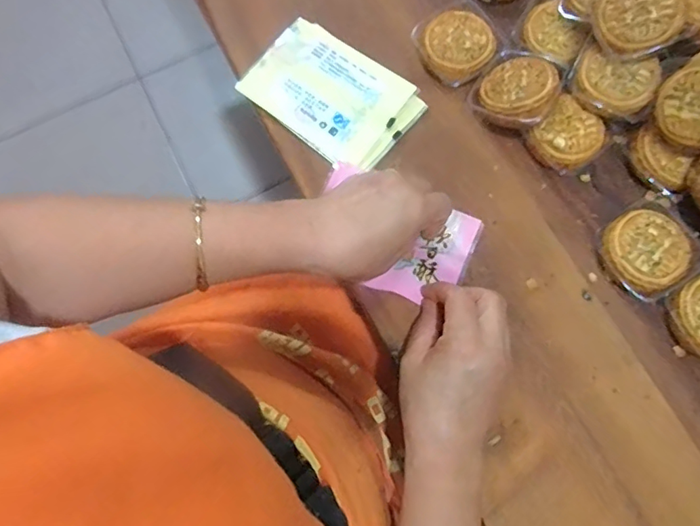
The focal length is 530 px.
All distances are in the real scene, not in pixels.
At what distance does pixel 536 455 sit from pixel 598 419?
5.8 centimetres

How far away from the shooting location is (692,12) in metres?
0.389

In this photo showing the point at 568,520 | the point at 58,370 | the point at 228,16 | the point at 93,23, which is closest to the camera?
the point at 58,370

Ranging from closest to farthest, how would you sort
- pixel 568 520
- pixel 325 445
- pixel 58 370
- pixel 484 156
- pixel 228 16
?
pixel 58 370
pixel 325 445
pixel 568 520
pixel 484 156
pixel 228 16

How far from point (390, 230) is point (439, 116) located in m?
0.174

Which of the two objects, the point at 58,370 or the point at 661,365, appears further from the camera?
the point at 661,365

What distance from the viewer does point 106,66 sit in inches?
59.00

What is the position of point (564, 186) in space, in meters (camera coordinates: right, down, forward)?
(0.196, -0.069, 0.466)

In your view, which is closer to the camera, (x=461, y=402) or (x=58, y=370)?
(x=58, y=370)

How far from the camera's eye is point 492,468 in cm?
41.4

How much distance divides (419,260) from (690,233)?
9.27 inches

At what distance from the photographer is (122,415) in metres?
0.207

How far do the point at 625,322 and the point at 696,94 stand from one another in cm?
19.1

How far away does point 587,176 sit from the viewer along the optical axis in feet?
1.517

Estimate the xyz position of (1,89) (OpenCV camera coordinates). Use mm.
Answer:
(-962, -481, 1502)

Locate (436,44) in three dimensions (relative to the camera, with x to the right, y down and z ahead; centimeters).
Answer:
(8.0, -20.1, 47.1)

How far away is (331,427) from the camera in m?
0.379

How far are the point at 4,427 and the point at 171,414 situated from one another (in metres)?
0.060

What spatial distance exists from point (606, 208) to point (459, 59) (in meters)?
0.190

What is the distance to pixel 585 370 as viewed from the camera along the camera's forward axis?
1.402 feet

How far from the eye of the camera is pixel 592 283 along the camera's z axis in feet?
1.448

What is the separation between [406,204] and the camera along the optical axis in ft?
1.242
